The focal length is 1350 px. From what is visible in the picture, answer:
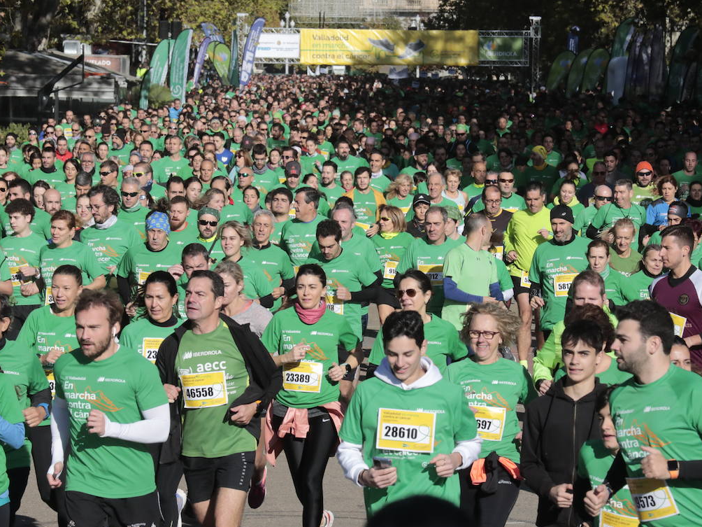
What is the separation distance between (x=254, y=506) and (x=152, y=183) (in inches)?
395

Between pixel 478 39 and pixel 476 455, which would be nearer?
pixel 476 455

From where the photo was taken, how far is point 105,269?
11.0 metres

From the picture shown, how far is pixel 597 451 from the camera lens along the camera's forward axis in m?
5.61

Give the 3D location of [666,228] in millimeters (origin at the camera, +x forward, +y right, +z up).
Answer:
(9113, 2134, 236)

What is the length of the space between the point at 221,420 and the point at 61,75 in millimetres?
27162

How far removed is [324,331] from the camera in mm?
7824

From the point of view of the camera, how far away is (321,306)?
7.93 meters

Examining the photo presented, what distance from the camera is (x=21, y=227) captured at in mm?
10700

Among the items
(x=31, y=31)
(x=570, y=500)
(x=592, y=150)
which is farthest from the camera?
(x=31, y=31)

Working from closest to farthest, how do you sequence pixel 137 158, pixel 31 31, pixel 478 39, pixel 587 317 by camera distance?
pixel 587 317 < pixel 137 158 < pixel 31 31 < pixel 478 39

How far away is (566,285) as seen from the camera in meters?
10.6

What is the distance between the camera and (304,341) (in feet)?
25.5

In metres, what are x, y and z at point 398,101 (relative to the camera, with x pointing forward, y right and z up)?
(42.05, 1.47, 5.04)

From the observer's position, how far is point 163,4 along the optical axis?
4790cm

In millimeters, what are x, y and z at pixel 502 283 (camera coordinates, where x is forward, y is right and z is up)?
(10419, 1170, -157)

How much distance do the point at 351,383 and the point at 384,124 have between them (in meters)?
21.5

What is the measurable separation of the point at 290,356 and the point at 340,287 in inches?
81.6

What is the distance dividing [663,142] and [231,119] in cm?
1272

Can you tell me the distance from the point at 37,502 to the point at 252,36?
40882 mm

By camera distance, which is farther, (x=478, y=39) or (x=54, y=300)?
(x=478, y=39)

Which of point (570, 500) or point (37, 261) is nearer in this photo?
point (570, 500)

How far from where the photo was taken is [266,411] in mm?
6980
